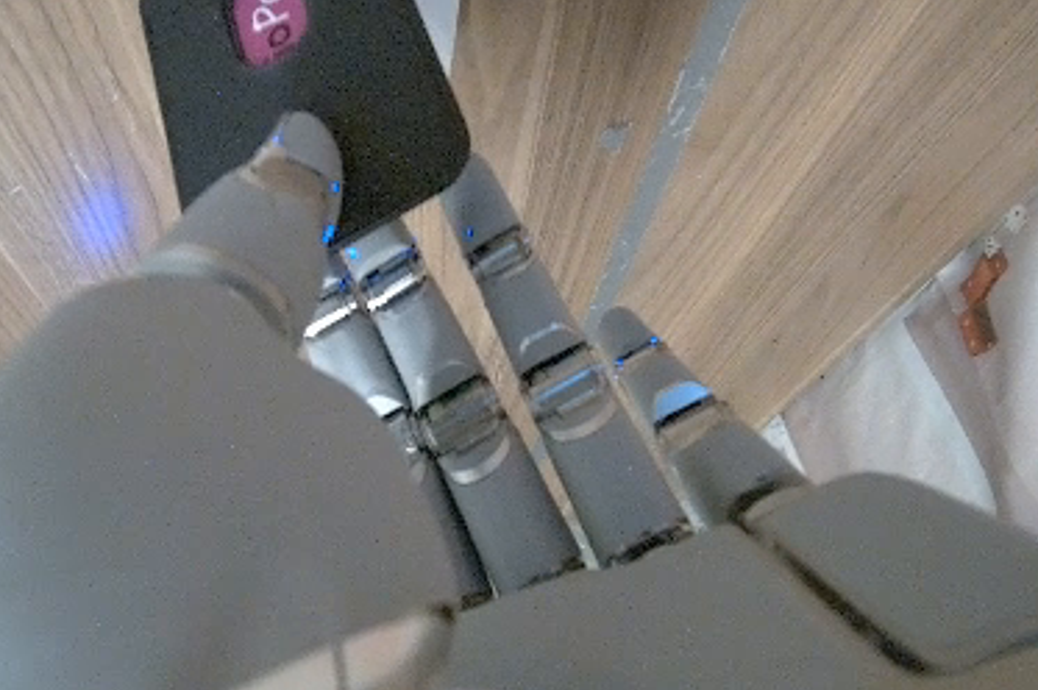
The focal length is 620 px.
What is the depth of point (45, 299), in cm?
37.1
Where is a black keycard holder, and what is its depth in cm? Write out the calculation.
Location: (301, 57)
Edges: (165, 129), (422, 22)
Apparent size = sqrt((422 - 165)^2 + (129 - 22)^2) = 278 px
Physical size: about 6.1 cm
Depth = focal length * physical size / apparent size = 620 * 6.1 / 278 = 13.6 cm
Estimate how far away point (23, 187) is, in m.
0.303
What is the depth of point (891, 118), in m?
0.332
